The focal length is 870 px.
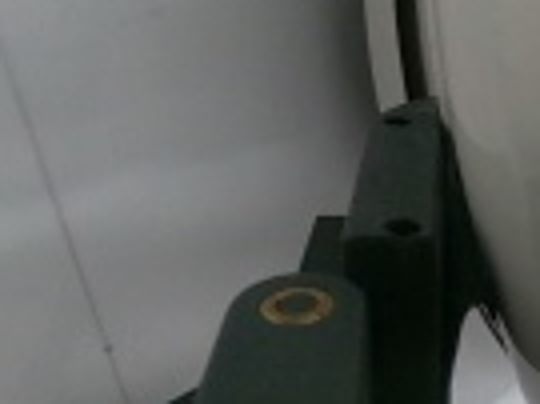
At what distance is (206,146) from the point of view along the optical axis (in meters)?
0.137

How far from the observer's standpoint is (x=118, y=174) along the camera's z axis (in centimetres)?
12.9

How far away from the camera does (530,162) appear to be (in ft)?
0.188

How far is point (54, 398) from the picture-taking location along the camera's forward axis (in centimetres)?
12.5

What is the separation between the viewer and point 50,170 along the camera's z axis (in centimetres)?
12.3

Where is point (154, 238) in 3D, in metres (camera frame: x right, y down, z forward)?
(-0.016, 0.005, 0.133)

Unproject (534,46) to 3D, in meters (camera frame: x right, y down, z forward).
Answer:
(0.017, -0.010, 0.055)

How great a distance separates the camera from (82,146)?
0.126m

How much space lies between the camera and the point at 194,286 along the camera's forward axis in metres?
0.137

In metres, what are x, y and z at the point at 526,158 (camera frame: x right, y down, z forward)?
(0.017, -0.003, 0.057)

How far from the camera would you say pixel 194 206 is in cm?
13.6

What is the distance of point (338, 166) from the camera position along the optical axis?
152mm
